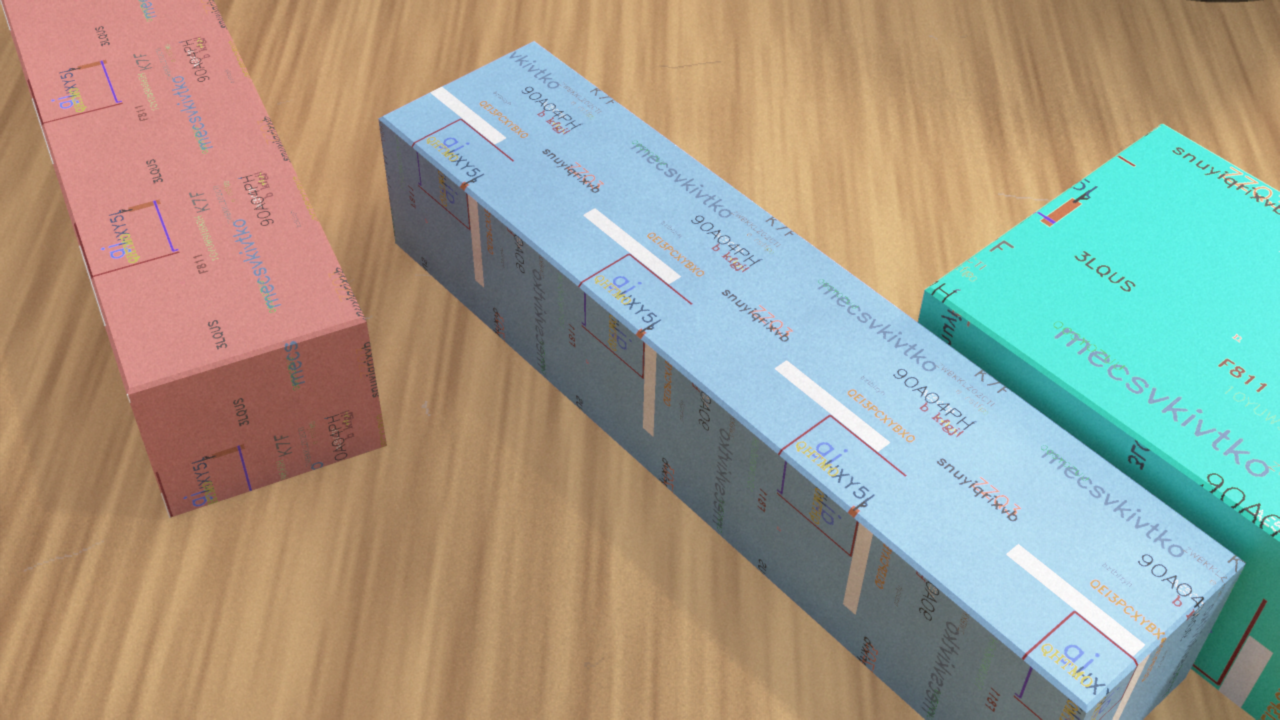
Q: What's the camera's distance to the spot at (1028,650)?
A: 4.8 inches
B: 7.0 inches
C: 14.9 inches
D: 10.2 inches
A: D
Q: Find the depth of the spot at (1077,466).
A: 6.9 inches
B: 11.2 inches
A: B
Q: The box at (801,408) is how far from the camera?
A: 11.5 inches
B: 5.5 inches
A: A
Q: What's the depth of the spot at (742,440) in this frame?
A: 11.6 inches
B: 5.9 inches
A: A
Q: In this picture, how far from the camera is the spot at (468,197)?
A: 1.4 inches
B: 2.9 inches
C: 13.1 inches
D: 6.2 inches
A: C
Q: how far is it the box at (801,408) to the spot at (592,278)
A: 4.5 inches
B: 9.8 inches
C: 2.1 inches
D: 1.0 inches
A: C
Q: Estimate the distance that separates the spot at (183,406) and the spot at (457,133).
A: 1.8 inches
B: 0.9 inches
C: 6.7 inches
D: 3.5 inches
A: D
